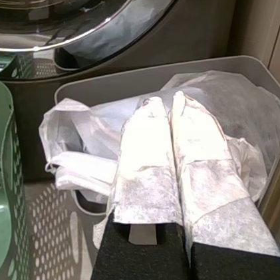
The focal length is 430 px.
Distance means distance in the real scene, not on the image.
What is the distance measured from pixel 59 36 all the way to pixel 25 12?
61 millimetres

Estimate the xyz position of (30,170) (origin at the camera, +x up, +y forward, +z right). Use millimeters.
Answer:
(-64, 899, -230)

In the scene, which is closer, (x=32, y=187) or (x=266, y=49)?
(x=266, y=49)

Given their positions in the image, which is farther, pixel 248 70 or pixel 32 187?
pixel 32 187

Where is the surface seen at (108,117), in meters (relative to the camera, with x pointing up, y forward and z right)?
(0.031, 0.596, -0.043)

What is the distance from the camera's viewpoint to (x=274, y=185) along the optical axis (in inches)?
17.81

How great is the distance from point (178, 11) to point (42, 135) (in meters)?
0.281

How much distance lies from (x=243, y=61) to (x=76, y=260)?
471mm

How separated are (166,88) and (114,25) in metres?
0.139

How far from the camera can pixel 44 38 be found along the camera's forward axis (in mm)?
649

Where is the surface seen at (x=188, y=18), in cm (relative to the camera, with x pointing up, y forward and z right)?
(19.2, 67.3, 7.7)

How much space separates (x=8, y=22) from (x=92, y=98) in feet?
0.587

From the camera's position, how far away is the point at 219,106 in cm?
61.9

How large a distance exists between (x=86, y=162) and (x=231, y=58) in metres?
0.335

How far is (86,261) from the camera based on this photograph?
0.810 m

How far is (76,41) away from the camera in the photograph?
25.59 inches

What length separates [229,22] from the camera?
71.1 cm

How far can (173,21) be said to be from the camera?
670 mm

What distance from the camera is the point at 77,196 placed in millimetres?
560

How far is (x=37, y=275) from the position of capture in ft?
2.566
